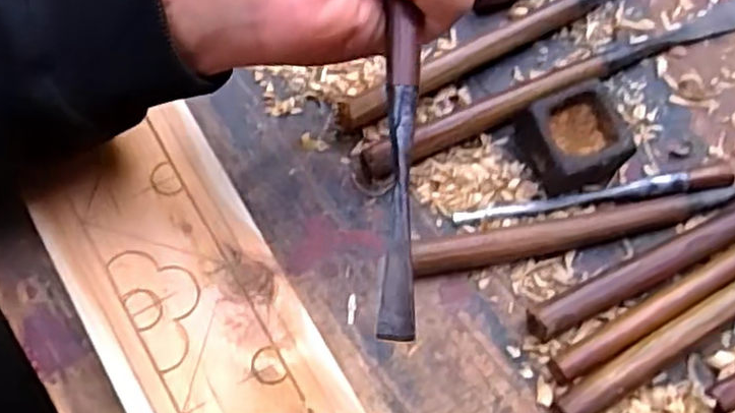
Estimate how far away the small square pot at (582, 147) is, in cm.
40.2
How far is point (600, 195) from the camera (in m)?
0.395
